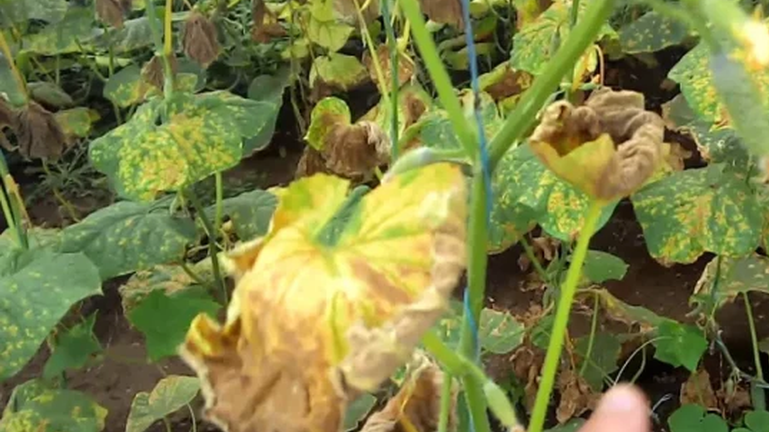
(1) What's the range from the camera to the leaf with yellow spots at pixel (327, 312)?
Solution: Around 61.6 cm.
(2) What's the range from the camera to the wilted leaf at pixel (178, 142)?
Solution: Around 116.7 cm.
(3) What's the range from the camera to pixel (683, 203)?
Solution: Around 118.6 cm.
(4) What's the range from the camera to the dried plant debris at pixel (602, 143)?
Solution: Around 76.1 cm.
